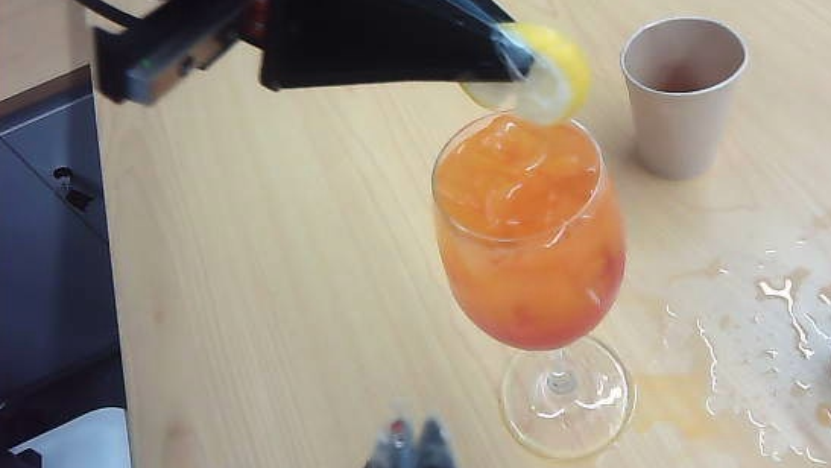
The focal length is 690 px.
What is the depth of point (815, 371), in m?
0.387
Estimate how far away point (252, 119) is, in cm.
61.6
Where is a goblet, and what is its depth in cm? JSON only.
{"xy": [532, 272], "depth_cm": 24.4}
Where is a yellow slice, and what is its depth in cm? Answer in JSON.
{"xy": [544, 75], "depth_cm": 22.8}
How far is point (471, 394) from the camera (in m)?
0.413
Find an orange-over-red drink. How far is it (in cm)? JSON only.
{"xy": [523, 199], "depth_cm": 25.1}
